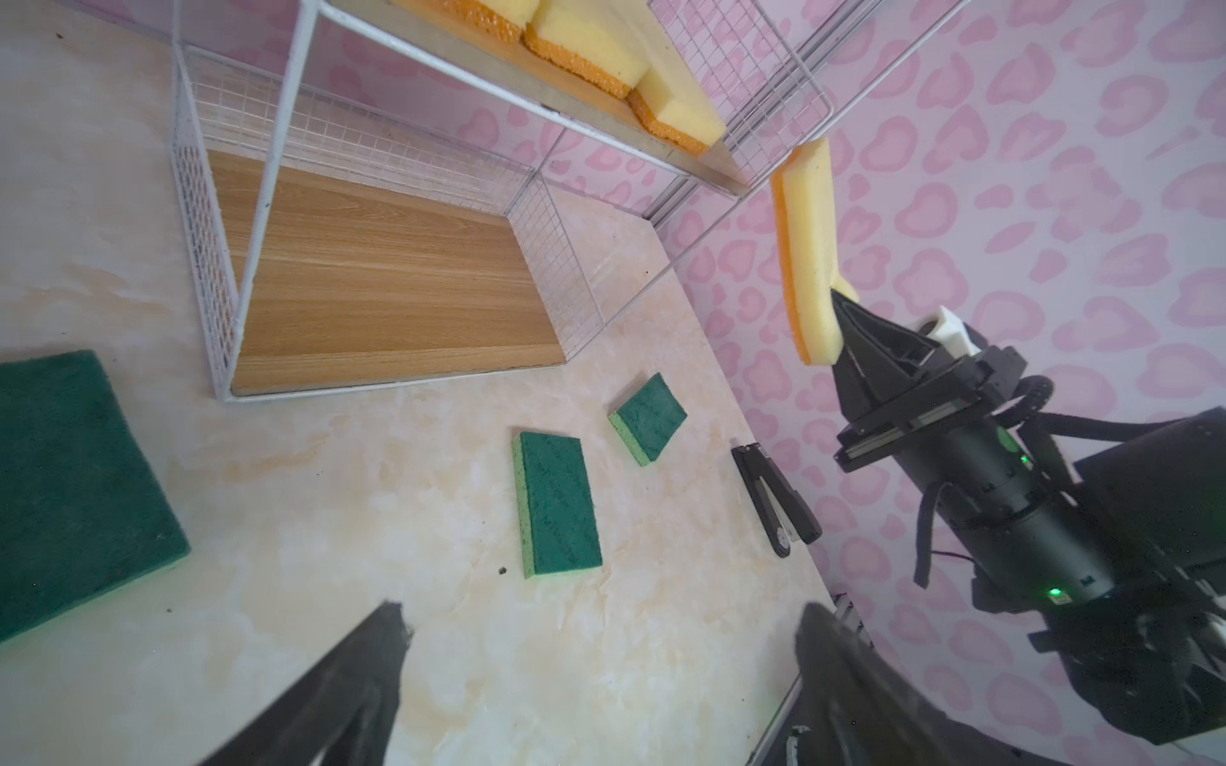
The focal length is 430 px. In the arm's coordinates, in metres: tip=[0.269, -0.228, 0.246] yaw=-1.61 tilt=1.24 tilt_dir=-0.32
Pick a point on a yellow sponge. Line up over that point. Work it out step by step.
Yellow sponge: pixel (802, 182)
Spot straight below the gripper: (316, 704)
Offset right in the image ≈ 0.091 m
Offset up in the image ≈ 0.199 m
Image right, in the arm's axes = (cos(yaw), sin(yaw)) = (cos(-1.61), sin(-1.61)) = (-0.039, -0.999)
Image up, in the arm's axes = (-sin(yaw), cos(yaw)) = (0.999, -0.039)
Move = offset right × image right + offset up × image up = 0.091 × (-0.039, -0.999) + 0.199 × (0.999, -0.039) = (0.195, -0.099) m
Target = tip + move = (0.269, -0.228) + (0.195, -0.099) = (0.464, -0.327) m
Distance to move = √(0.195² + (-0.099)²) = 0.219 m
Already lined up (within 0.02 m)? 0.219 ≥ 0.02, so no
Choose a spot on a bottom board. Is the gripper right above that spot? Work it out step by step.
Bottom board: pixel (393, 291)
Spot straight below the gripper: (316, 704)
Offset right in the image ≈ -0.043 m (measured in the arm's xy plane; from this camera angle, the point appears right of the landing spot)
Offset up in the image ≈ 0.273 m
Image right, in the arm's axes = (cos(yaw), sin(yaw)) = (cos(-1.61), sin(-1.61)) = (-0.039, -0.999)
Image up, in the arm's axes = (-sin(yaw), cos(yaw)) = (0.999, -0.039)
Move = offset right × image right + offset up × image up = -0.043 × (-0.039, -0.999) + 0.273 × (0.999, -0.039) = (0.274, 0.032) m
Target = tip + move = (0.269, -0.228) + (0.274, 0.032) = (0.543, -0.196) m
Distance to move = √(0.274² + 0.032²) = 0.276 m
Lined up (within 0.02 m)? 0.276 ≥ 0.02, so no
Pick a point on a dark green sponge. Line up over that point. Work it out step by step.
Dark green sponge: pixel (91, 530)
Spot straight below the gripper: (316, 704)
Offset right in the image ≈ -0.121 m
Offset up in the image ≈ 0.056 m
Image right, in the arm's axes = (cos(yaw), sin(yaw)) = (cos(-1.61), sin(-1.61)) = (-0.039, -0.999)
Image up, in the arm's axes = (-sin(yaw), cos(yaw)) = (0.999, -0.039)
Move = offset right × image right + offset up × image up = -0.121 × (-0.039, -0.999) + 0.056 × (0.999, -0.039) = (0.061, 0.119) m
Target = tip + move = (0.269, -0.228) + (0.061, 0.119) = (0.330, -0.109) m
Distance to move = √(0.061² + 0.119²) = 0.134 m
Already lined up (within 0.02 m)? 0.134 ≥ 0.02, so no
